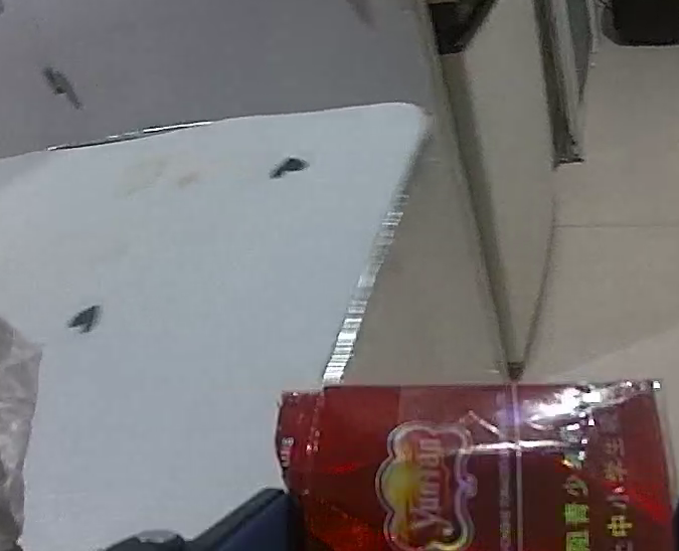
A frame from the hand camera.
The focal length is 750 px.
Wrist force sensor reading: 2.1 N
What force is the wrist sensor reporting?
2.1 N
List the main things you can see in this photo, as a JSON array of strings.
["shiny red package with printed writing", "white board or sheet with dark marks", "grey surface", "crinkled clear plastic", "pale tiled floor", "dark gripper part"]
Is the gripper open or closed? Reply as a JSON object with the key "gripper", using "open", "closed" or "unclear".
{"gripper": "unclear"}
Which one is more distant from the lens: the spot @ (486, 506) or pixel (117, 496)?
Pixel (117, 496).
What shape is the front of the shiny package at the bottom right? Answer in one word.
Rectangular
